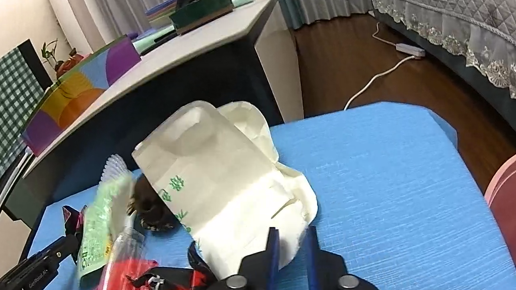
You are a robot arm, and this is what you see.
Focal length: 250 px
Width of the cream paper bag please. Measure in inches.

3.0 in

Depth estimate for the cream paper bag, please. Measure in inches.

5.8 in

